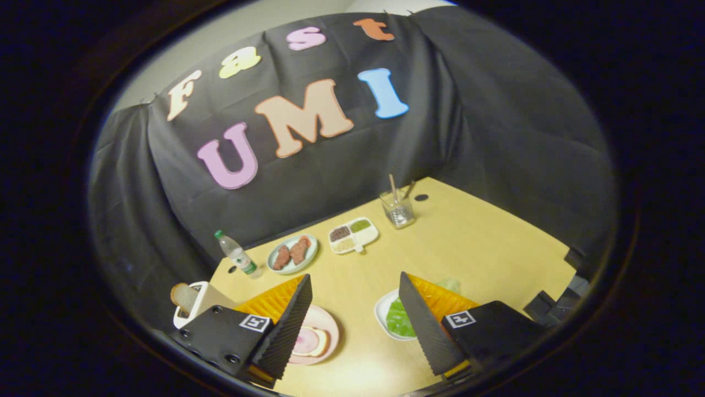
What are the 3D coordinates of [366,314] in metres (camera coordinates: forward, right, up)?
(0.309, 0.020, -0.255)

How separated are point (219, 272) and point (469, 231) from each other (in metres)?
1.020

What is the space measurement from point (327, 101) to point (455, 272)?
0.843 m

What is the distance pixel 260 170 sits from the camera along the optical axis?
72.7 cm

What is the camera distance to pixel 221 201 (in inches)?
28.69

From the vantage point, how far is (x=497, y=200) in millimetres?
861

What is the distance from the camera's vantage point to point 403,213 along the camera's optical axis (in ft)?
1.801

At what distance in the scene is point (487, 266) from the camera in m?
0.294

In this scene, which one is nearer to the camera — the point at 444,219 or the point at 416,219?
the point at 444,219

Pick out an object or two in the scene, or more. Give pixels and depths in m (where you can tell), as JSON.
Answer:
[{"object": "pink plate", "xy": [329, 331], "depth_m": 0.271}, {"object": "plastic bottle", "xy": [238, 259], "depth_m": 0.467}, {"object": "white toaster", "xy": [201, 298]}, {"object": "wooden table", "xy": [473, 242], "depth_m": 0.374}, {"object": "leafy greens", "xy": [397, 320], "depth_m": 0.266}]

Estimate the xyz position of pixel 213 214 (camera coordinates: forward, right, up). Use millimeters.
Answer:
(735, -761, -55)

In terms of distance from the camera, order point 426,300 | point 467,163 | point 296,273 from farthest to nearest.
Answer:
1. point 467,163
2. point 296,273
3. point 426,300

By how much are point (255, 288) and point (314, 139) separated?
2.341ft

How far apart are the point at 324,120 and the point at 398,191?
0.476 metres

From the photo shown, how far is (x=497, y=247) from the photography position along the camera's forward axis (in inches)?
12.69

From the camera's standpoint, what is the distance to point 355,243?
0.541 metres

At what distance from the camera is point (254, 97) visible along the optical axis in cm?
57.0

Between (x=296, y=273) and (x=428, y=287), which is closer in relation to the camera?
(x=428, y=287)
